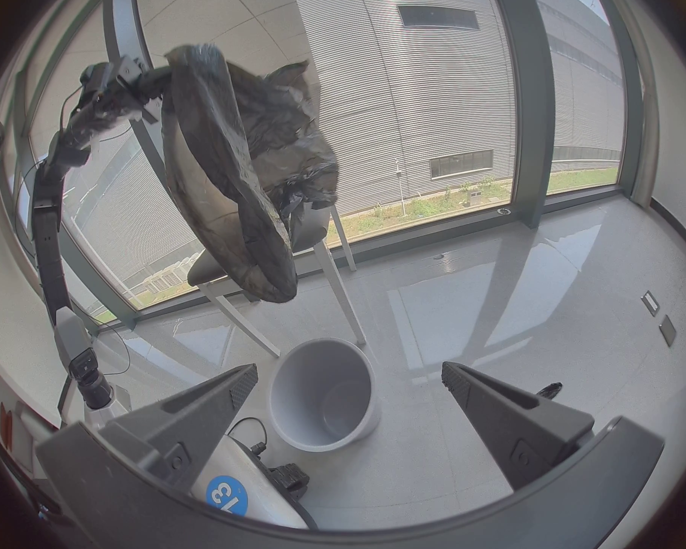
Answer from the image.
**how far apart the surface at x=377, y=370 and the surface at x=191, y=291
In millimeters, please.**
1244 mm.

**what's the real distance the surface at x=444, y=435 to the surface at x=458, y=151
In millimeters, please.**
1022 mm.

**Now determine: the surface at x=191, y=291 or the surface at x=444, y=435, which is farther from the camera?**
The surface at x=191, y=291.

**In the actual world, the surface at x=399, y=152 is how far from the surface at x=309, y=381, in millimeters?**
866 mm.

